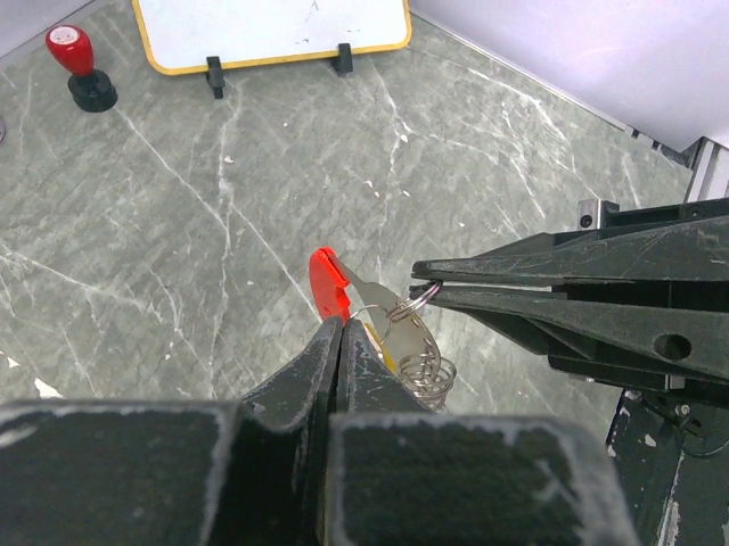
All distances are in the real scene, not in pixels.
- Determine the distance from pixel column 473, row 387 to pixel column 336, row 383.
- I'd say 0.330 metres.
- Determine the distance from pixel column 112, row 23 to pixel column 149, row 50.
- I'd say 0.114 metres.
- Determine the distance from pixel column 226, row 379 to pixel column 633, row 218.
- I'd say 0.313 metres.
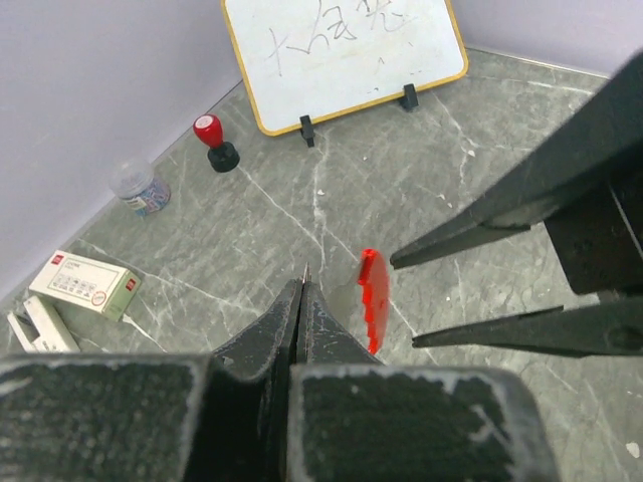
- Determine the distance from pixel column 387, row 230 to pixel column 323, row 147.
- I'd say 0.166 metres.
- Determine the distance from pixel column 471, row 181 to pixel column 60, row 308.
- I'd say 0.522 metres.
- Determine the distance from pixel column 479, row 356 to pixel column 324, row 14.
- I'd say 0.475 metres.
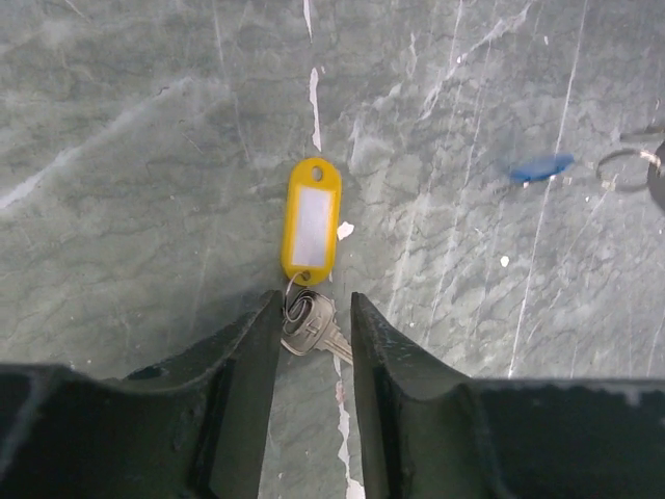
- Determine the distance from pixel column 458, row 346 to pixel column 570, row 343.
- I'd say 0.120 metres.
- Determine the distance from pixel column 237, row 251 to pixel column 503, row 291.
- I'd say 0.160 metres.
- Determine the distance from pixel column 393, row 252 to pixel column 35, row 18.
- I'd say 0.146 metres.
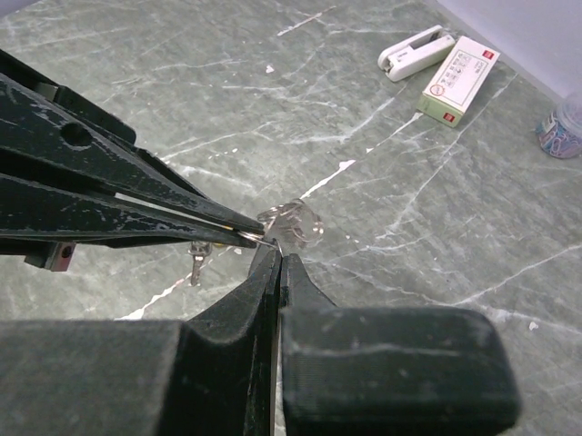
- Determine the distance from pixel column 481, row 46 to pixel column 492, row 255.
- I'd say 0.270 metres.
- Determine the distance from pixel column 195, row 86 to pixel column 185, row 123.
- I'd say 0.060 metres.
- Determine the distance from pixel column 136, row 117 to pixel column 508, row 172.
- I'd say 0.470 metres.
